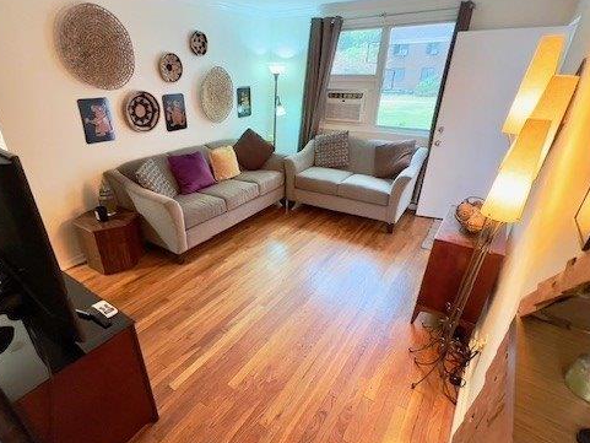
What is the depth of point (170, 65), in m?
3.112
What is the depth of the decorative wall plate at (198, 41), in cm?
332.2
